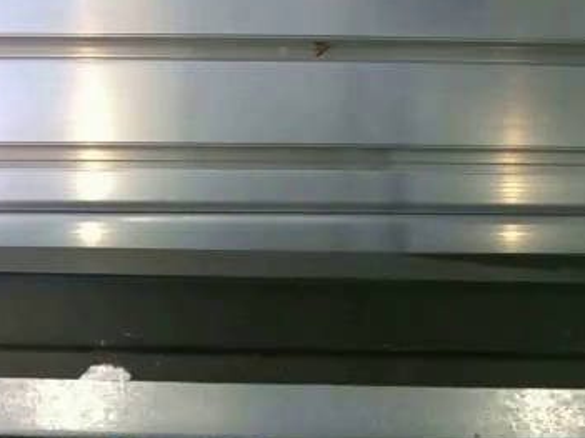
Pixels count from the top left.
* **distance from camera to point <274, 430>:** 7.4 centimetres
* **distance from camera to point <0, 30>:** 25.0 centimetres
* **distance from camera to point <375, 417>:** 7.4 centimetres
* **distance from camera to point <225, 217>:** 25.8 centimetres
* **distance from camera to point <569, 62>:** 26.0 centimetres
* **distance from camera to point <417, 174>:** 25.9 centimetres
